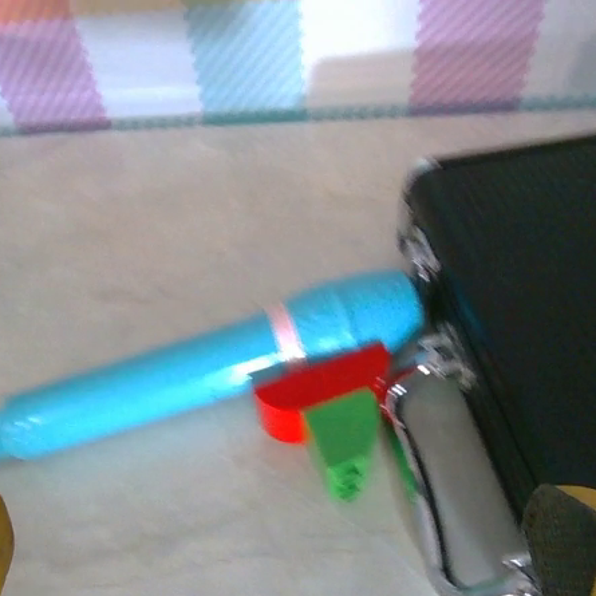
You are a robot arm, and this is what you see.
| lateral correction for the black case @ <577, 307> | Right. |
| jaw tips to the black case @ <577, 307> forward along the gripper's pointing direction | 11.5 cm. |
